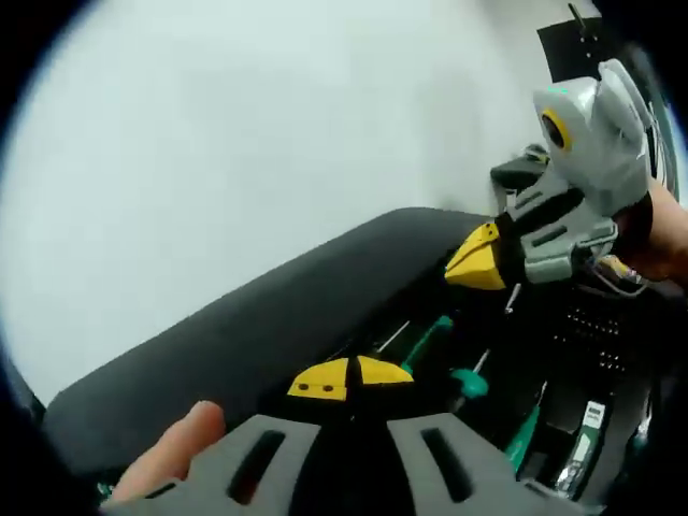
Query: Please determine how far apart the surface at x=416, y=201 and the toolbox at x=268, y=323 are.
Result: 51.3 centimeters
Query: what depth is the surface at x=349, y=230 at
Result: 47.9 centimeters
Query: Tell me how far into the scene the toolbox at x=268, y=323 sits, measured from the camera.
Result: 22.7 centimeters
